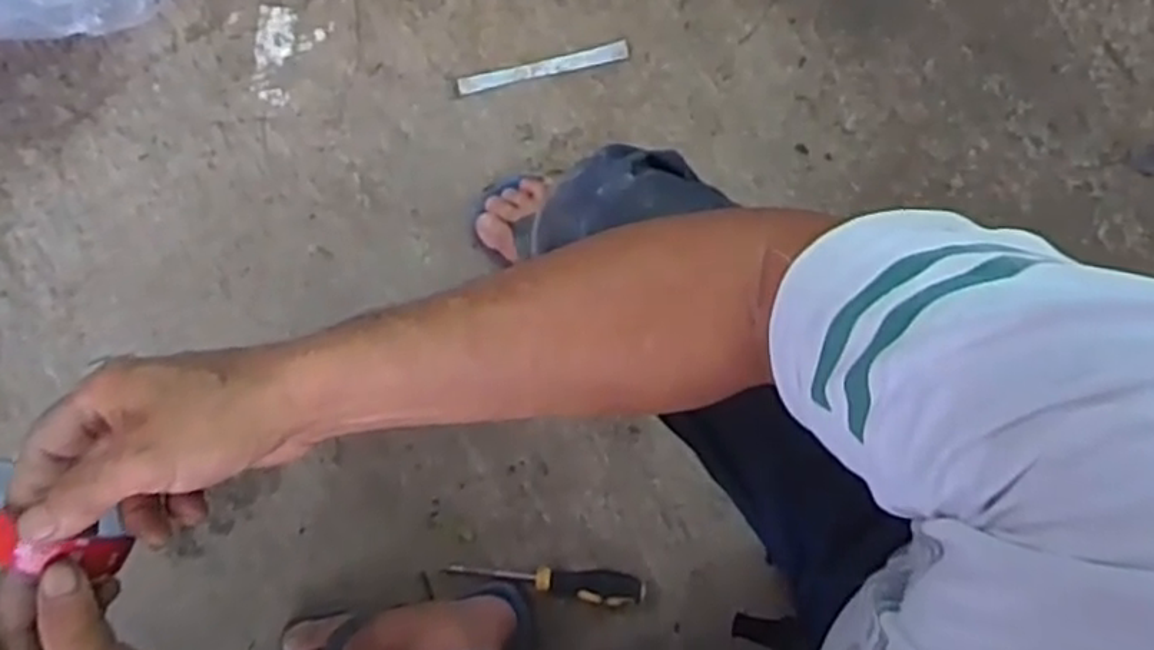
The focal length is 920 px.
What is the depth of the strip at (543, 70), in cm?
95.2
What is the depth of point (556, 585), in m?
0.918
